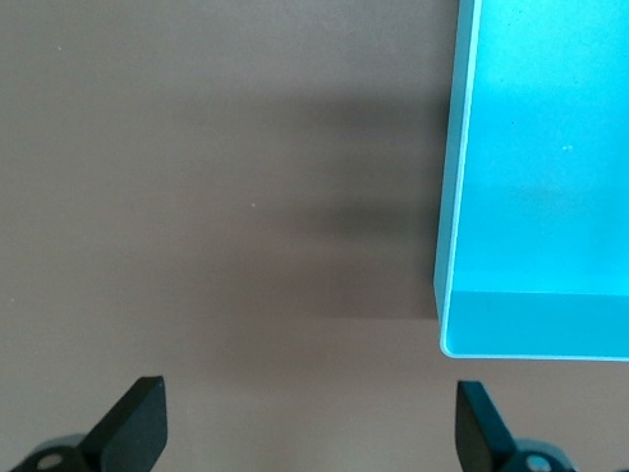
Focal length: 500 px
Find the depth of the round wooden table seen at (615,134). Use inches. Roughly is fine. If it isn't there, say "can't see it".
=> can't see it
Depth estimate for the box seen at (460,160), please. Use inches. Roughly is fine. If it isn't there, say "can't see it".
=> 14
